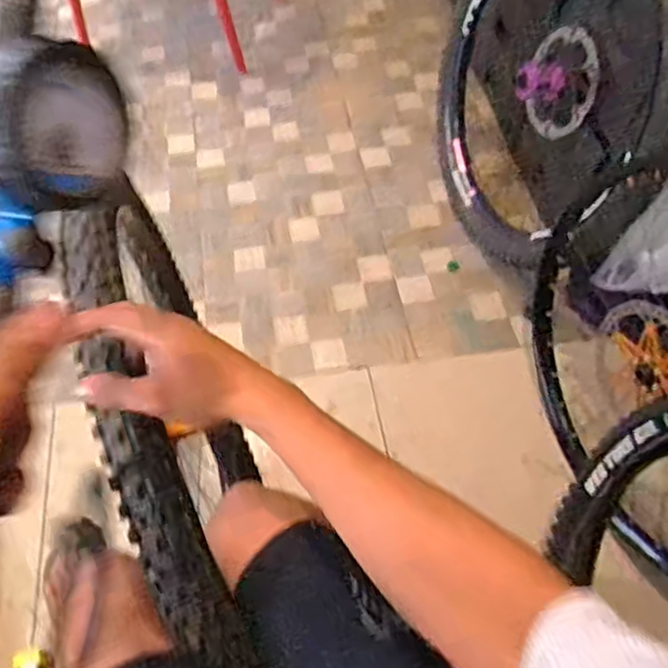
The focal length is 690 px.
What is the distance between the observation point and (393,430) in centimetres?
133.8

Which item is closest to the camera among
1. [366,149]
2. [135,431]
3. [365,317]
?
[135,431]

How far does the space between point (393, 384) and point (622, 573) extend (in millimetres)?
468

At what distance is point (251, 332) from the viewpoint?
4.610 feet

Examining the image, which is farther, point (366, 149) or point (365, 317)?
point (366, 149)

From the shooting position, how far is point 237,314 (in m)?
1.426

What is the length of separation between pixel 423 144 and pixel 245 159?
443 mm

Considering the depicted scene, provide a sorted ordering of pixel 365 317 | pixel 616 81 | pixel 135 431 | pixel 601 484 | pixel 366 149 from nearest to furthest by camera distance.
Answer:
pixel 135 431, pixel 601 484, pixel 616 81, pixel 365 317, pixel 366 149

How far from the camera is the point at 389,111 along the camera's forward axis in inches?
69.85

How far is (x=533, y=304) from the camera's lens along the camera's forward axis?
55.28 inches

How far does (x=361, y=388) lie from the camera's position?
4.390 ft

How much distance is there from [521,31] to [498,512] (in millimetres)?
958

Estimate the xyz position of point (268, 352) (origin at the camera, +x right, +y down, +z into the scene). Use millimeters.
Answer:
(-137, 31, 1395)

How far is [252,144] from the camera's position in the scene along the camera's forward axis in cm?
171.3

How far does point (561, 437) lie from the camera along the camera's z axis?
1320 mm

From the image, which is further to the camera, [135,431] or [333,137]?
[333,137]

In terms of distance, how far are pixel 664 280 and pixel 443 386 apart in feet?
1.383

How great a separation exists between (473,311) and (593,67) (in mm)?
510

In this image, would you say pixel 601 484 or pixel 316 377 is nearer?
pixel 601 484

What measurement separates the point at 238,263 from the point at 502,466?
66.9 cm

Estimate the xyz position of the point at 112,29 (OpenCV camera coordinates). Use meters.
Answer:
(-0.679, -0.937, 1.970)

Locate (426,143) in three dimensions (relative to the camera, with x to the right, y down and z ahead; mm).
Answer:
(221, -477, 1692)

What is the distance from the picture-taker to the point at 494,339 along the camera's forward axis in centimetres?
140.2
